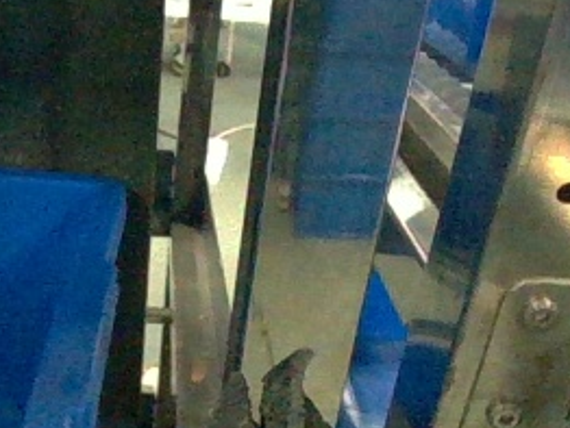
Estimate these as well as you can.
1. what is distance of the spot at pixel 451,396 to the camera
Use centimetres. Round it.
It's about 35 centimetres away.
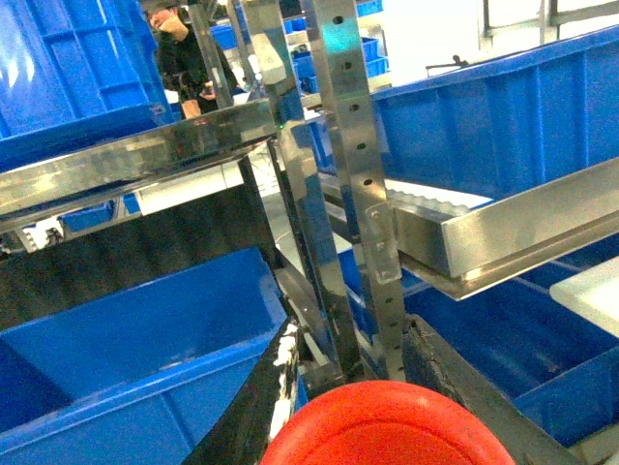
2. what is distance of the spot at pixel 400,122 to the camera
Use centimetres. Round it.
It's about 67 centimetres away.
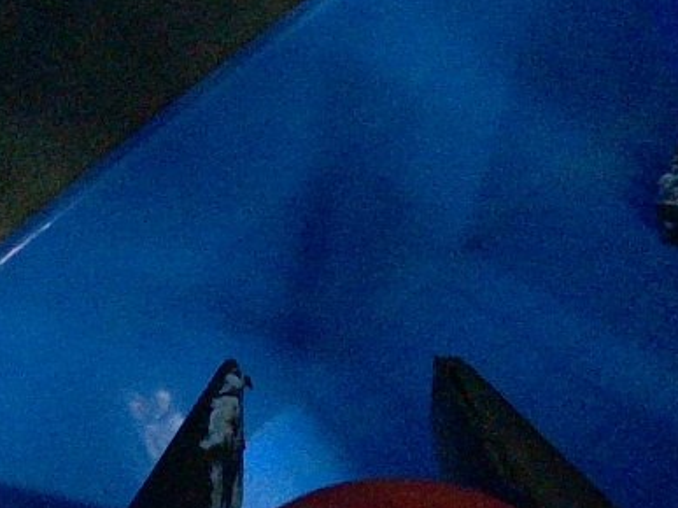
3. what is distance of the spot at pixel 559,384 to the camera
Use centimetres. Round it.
It's about 31 centimetres away.
